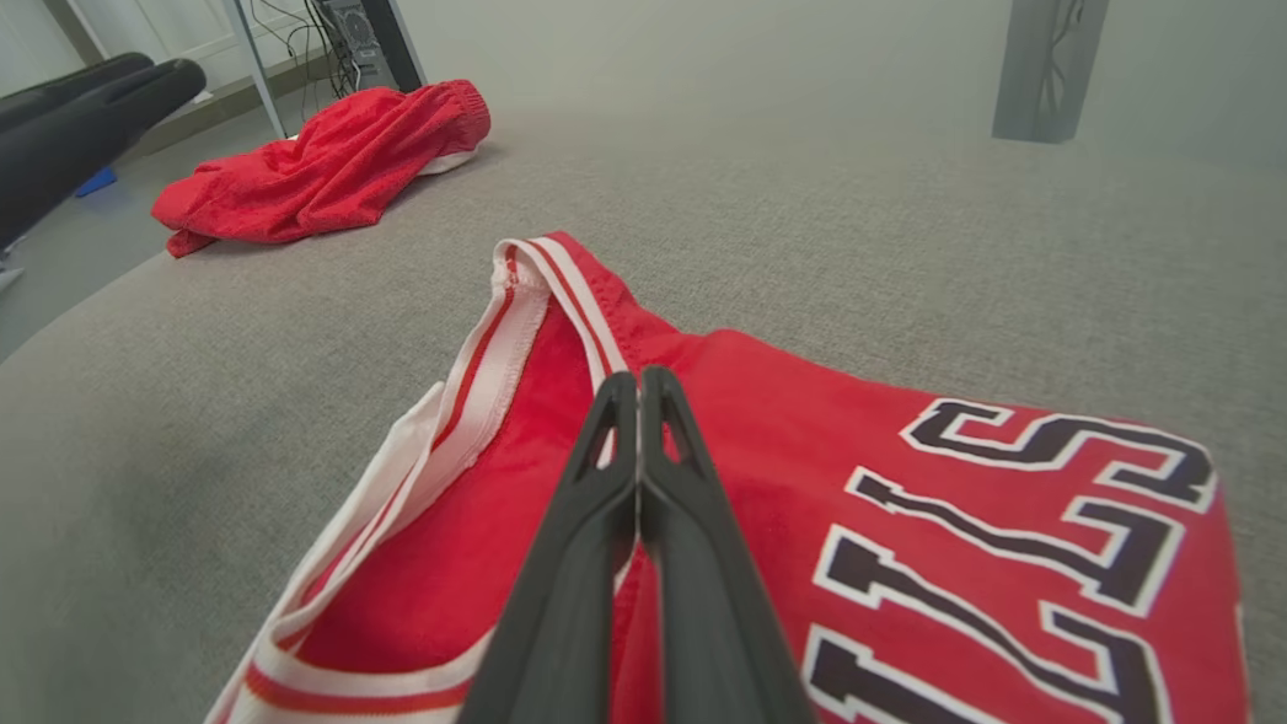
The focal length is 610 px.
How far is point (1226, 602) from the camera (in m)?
0.107
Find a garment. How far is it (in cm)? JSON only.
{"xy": [312, 184], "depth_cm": 37.7}
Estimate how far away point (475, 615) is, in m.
0.138
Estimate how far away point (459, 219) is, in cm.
35.3
